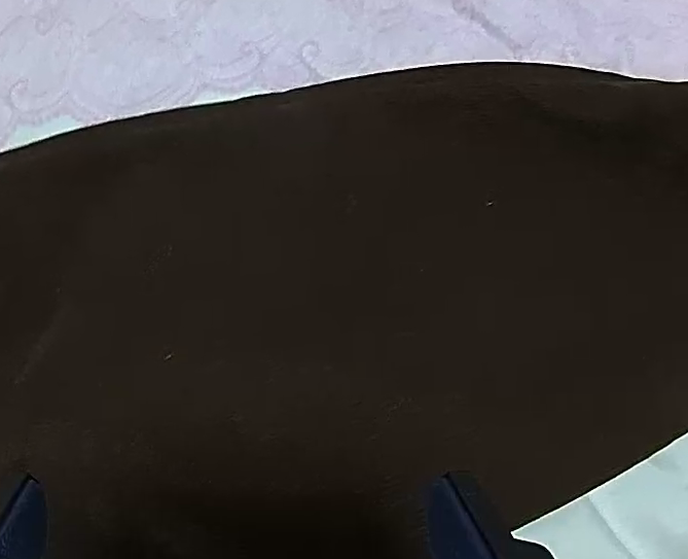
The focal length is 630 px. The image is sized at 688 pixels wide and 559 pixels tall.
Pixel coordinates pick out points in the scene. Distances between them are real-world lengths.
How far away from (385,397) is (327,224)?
6.5 centimetres

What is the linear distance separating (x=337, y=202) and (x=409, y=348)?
0.058 metres

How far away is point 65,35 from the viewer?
0.275m

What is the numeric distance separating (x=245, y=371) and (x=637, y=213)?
17.3 centimetres

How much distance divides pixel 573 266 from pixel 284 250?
0.370 feet

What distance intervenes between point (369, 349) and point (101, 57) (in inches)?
7.47

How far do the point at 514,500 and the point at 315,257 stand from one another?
0.393 ft

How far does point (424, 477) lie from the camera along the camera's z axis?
8.48 inches

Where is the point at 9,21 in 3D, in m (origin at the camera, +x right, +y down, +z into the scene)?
(-0.168, -0.139, 0.275)

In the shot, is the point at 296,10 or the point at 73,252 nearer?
the point at 73,252

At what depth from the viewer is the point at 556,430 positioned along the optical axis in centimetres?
22.8

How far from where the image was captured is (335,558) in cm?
21.4

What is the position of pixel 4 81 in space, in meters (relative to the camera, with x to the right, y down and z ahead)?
(-0.164, -0.102, 0.269)

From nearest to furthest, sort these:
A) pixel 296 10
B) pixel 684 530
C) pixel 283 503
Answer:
pixel 283 503 < pixel 684 530 < pixel 296 10

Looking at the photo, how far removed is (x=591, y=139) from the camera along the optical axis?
24.8cm

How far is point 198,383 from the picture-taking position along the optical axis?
206mm

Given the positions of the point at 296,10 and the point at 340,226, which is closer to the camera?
the point at 340,226

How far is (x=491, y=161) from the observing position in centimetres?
24.0

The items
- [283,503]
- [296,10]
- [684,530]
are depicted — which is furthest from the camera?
[296,10]

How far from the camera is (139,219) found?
0.715 ft

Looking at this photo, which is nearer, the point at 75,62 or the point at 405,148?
the point at 405,148

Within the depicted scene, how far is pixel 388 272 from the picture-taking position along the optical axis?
0.227 meters

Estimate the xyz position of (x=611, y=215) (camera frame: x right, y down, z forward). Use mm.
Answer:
(112, -27, 244)
